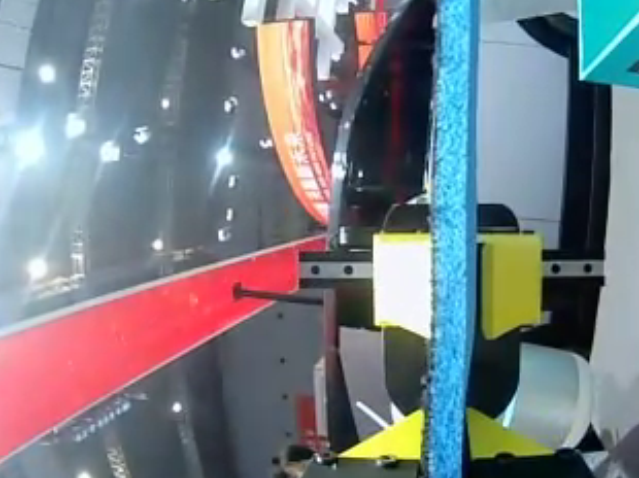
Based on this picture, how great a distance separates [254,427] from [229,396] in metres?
0.628

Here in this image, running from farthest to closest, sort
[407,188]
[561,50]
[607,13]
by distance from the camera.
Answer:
[407,188]
[561,50]
[607,13]

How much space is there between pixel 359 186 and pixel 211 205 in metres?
4.216

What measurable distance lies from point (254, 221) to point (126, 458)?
13.313 feet

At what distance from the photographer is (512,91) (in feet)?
7.379

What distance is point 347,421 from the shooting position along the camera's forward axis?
2856 mm

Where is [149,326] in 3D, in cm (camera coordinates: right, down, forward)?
(-229.6, 108.9, 540.2)

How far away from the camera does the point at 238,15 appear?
20.851ft

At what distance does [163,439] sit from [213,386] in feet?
3.855

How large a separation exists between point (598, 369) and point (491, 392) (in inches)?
28.47

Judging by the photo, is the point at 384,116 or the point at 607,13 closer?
the point at 607,13

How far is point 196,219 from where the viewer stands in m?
6.286

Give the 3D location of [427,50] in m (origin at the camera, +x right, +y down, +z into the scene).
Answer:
(0.622, -1.195, 2.514)

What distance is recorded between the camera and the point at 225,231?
6797 mm

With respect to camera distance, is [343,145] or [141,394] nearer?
[343,145]

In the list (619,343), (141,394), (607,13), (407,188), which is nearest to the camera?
(607,13)

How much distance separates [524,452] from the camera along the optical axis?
0.268 ft

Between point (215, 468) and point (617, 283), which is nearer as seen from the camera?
point (617, 283)

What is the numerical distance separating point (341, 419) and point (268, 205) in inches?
179.12

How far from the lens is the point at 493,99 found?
2.285 m

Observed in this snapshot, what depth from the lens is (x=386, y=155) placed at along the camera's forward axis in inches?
107.39

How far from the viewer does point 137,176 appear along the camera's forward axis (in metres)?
5.469

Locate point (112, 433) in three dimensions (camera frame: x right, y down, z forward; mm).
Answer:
(-2870, 2393, 4869)
